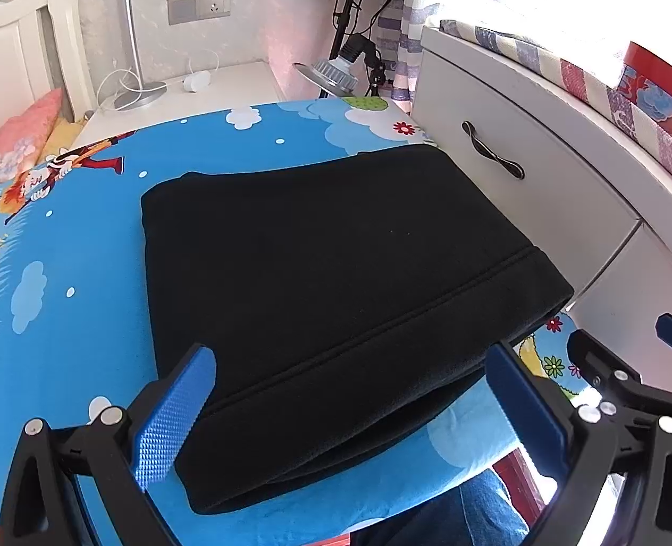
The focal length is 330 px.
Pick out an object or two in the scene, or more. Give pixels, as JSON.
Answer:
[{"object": "cartoon-printed bed sheet", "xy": [50, 287]}]

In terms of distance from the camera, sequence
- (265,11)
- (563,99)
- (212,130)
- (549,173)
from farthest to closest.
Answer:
(265,11), (212,130), (549,173), (563,99)

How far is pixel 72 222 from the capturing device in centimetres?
32.4

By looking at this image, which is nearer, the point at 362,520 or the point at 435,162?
the point at 362,520

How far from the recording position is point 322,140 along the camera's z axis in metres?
0.433

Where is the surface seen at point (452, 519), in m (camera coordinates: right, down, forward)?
(0.099, 0.221, 0.221)

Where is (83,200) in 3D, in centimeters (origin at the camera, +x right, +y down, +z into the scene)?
(-34.9, -9.4, 35.0)

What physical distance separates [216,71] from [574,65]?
81.9 centimetres

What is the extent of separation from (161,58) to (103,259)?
702 mm

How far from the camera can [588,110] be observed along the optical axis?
0.762 feet

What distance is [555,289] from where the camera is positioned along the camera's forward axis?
0.207m

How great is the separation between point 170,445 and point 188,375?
0.024m

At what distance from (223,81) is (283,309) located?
0.714 meters

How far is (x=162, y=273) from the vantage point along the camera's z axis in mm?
239

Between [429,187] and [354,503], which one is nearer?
[354,503]

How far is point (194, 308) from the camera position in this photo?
0.699ft

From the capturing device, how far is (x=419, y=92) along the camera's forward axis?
0.467 m

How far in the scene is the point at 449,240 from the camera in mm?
236
